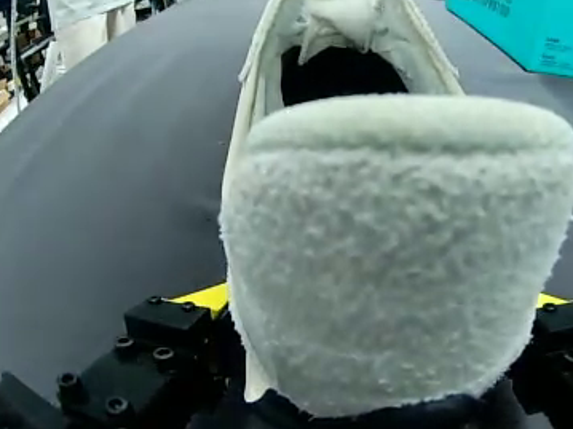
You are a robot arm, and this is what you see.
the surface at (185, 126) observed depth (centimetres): 25.3
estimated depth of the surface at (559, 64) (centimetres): 27.3
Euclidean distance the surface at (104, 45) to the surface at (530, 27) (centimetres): 67.6
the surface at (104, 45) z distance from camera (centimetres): 49.6
